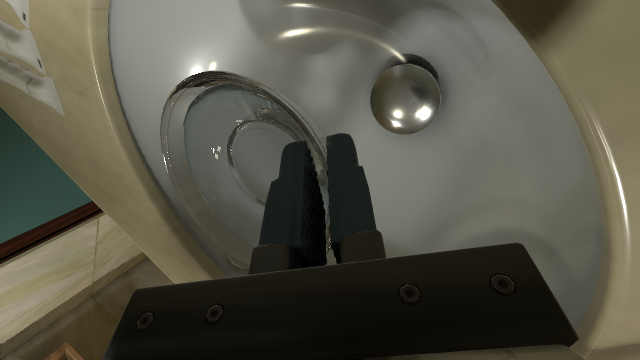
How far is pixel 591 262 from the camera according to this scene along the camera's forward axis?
17.7 centimetres

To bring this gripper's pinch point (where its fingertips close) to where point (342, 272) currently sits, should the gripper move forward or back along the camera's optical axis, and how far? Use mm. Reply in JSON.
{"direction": "back", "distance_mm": 66}

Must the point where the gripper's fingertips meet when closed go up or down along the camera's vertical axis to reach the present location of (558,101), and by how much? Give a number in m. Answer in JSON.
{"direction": "up", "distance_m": 0.039}

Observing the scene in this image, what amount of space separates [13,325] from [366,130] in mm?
1945

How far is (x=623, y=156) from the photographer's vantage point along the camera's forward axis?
122 millimetres

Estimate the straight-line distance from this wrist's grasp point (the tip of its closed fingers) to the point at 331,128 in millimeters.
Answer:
209

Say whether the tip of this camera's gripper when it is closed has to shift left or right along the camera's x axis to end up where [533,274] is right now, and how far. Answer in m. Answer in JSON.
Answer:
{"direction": "right", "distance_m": 0.039}

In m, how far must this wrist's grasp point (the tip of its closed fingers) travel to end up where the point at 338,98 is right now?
0.202

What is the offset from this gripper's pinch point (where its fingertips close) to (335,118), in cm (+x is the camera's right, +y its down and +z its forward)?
(1.5, -6.5, 19.4)

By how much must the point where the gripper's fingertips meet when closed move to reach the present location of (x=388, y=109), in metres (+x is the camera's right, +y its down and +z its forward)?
(0.063, -0.063, 0.143)

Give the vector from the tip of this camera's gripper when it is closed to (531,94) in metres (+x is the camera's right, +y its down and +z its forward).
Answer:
(0.138, -0.053, 0.061)

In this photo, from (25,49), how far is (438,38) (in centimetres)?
41.7

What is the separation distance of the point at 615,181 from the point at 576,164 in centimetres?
5.2

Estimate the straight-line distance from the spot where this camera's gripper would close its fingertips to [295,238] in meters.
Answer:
0.053

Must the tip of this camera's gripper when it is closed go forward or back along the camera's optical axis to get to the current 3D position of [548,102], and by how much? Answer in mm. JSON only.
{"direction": "forward", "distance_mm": 44}

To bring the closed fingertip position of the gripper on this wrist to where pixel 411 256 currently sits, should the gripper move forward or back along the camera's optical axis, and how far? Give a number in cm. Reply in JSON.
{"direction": "back", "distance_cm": 6.7}

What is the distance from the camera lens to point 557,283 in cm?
21.2

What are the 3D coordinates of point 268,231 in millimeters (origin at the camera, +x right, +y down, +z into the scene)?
(-16, 16, 87)

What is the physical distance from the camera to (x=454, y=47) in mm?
235

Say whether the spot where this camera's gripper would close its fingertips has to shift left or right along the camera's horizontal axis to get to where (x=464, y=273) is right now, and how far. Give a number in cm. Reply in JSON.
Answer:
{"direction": "right", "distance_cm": 2.7}
